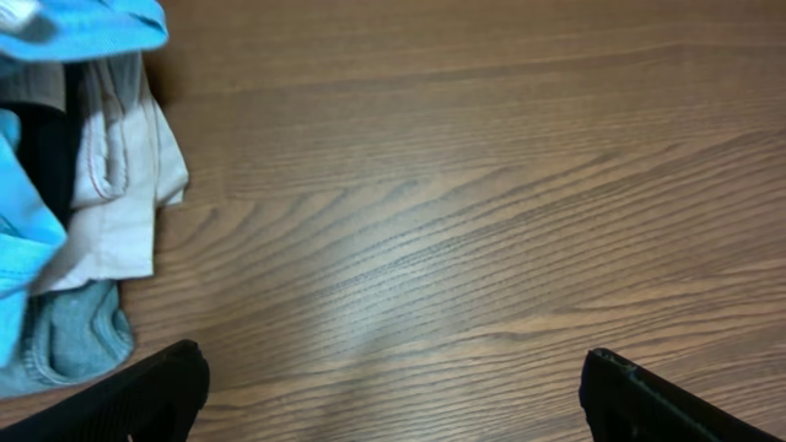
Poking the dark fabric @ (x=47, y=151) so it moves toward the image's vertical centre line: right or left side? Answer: left
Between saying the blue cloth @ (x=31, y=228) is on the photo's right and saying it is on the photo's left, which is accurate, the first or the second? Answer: the second
